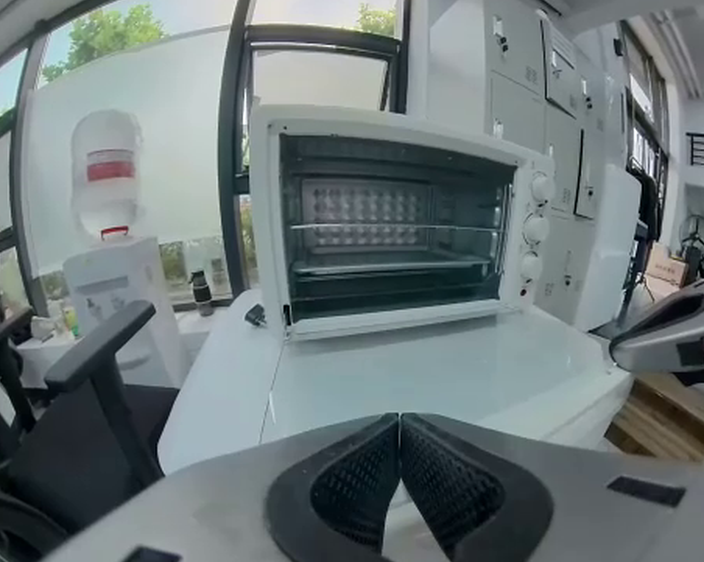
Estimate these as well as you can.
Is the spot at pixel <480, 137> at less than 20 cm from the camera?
no

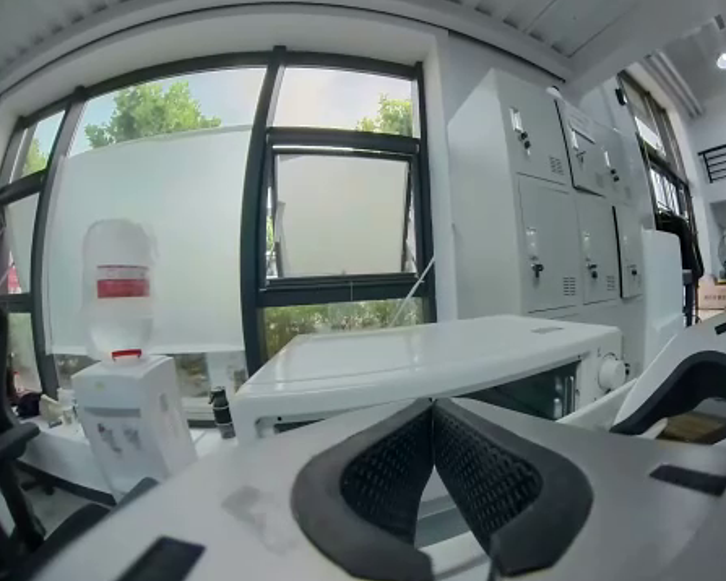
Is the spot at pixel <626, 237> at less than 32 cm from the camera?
no

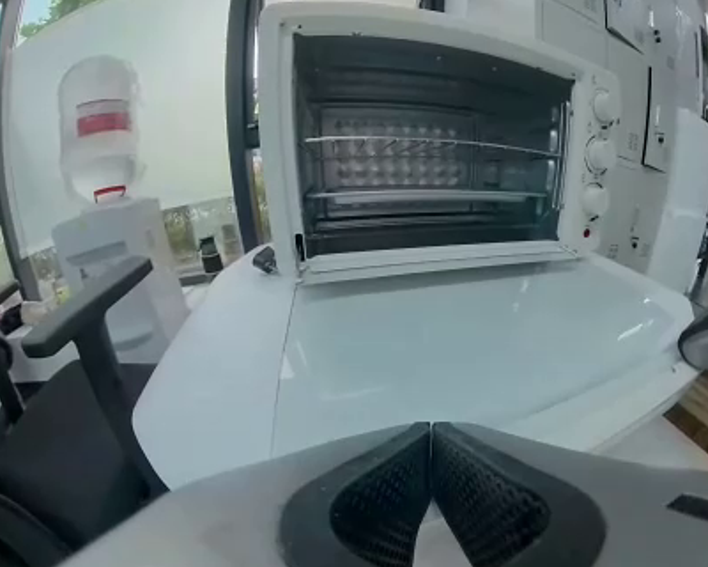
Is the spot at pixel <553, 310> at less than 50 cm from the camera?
yes

